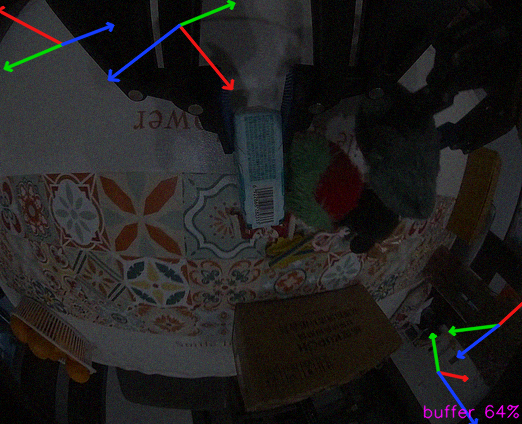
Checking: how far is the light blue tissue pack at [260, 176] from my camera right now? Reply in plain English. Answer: In camera coordinates, the light blue tissue pack at [260, 176] has a depth of 4.4 inches.
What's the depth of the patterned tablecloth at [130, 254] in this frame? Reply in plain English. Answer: The patterned tablecloth at [130, 254] appears at a camera distance of 7.6 inches.
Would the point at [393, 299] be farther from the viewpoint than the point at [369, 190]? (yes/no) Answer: Yes
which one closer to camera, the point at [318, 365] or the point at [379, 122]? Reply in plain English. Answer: When the point at [318, 365] and the point at [379, 122] are compared by distance to the camera, the closer is the point at [379, 122].
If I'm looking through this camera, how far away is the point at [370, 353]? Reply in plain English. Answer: The point at [370, 353] appears at a camera distance of 7.0 inches.
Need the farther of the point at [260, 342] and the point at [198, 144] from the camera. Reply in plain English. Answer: Seen from the camera, of the point at [260, 342] and the point at [198, 144] the further one is the point at [260, 342].
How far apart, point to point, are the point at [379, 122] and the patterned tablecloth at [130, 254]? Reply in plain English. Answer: Measured in 3D, the distance from the point at [379, 122] to the patterned tablecloth at [130, 254] is 10.5 inches.
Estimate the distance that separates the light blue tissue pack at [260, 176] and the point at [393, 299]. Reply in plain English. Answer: The 3D distance between the light blue tissue pack at [260, 176] and the point at [393, 299] comes to 23.3 inches.
